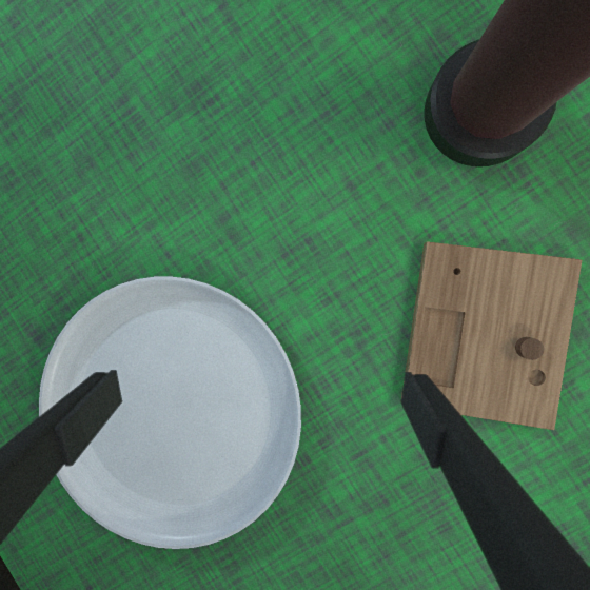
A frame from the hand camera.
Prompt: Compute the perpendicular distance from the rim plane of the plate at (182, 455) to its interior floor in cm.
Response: 1.6 cm.

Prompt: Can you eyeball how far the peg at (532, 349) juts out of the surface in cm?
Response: 0.7 cm.

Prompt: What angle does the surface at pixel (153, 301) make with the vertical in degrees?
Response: 73 deg.

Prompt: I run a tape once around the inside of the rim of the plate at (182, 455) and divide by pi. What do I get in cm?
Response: 22.4 cm.

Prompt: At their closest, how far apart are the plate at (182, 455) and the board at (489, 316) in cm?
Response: 8.2 cm.

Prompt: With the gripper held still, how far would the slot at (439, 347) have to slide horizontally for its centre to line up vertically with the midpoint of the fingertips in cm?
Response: 10.9 cm.

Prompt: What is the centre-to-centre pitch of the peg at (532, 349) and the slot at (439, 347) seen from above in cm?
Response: 6.5 cm.

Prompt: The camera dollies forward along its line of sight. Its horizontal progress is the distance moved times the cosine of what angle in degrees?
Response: 84 deg.

